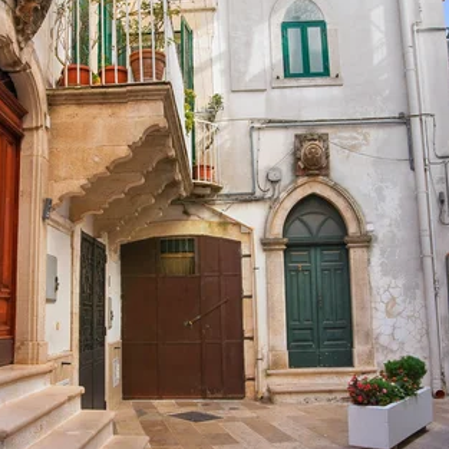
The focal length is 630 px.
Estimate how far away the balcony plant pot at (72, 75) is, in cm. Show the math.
Opposite edges: (58, 79), (91, 79)
True size ~ 30.0 cm
Size in pixels = 91 - 58 = 33 px
Distance = focal length * true size / size in pixels = 630 * 30.0 / 33 = 572.7 cm
